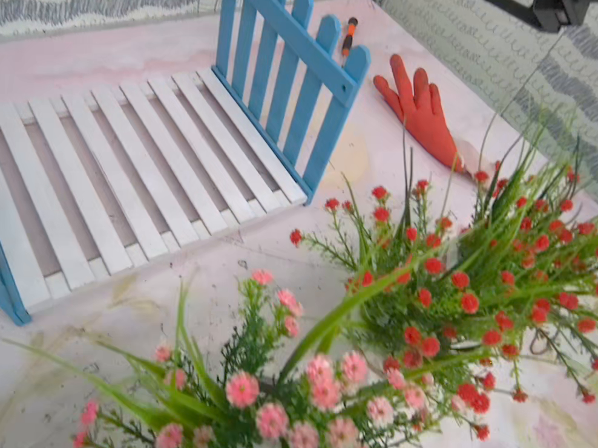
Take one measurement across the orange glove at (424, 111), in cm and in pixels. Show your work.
True size ≈ 15.9 cm
Edges: (391, 67), (464, 164)
Size in the image = √((464 − 391)² + (164 − 67)²) = 121 px
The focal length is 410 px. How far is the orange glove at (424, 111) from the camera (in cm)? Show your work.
Depth = focal length × true size / size in the image = 410 × 15.9 / 121 = 53.9 cm
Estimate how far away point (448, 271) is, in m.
0.245
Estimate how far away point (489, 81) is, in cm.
71.3
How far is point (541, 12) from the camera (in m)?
0.314
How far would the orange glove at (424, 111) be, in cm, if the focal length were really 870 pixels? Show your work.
Depth = focal length × true size / size in the image = 870 × 15.9 / 121 = 114.3 cm
